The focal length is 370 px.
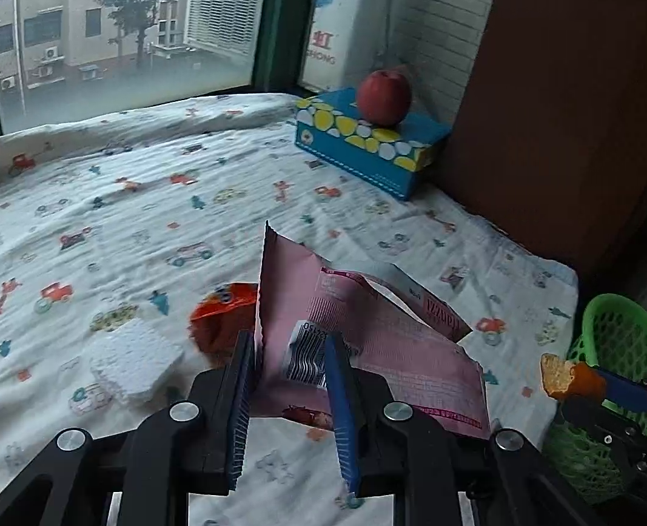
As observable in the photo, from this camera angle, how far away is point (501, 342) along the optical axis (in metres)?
0.366

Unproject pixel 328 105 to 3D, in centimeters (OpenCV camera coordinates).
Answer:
(1.3, -25.4, 56.6)

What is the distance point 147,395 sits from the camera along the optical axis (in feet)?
0.780

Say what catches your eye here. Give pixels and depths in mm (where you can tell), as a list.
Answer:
- blue tissue box (365,146): 530 mm
- red apple (383,97): 497 mm
- brown wardrobe (589,49)
- pink snack wrapper (383,352): 140 mm
- green mesh basket (620,340)
- orange wrapper (224,313): 244 mm

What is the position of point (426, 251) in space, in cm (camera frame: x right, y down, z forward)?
(13.3, -1.4, 46.7)

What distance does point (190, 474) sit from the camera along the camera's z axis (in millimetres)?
64

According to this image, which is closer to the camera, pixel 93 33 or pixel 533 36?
pixel 533 36

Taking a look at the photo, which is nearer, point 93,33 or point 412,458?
point 412,458

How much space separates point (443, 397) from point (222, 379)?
0.088 meters

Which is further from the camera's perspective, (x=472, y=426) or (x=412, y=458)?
(x=472, y=426)

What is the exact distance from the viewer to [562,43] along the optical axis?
13.85 inches

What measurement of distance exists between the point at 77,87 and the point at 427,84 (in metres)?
1.069

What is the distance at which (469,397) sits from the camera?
0.464ft

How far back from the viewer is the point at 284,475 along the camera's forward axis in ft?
0.782

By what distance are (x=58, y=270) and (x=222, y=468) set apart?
365mm

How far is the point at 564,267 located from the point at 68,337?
2.036 ft

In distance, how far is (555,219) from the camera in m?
0.471

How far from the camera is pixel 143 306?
320 millimetres
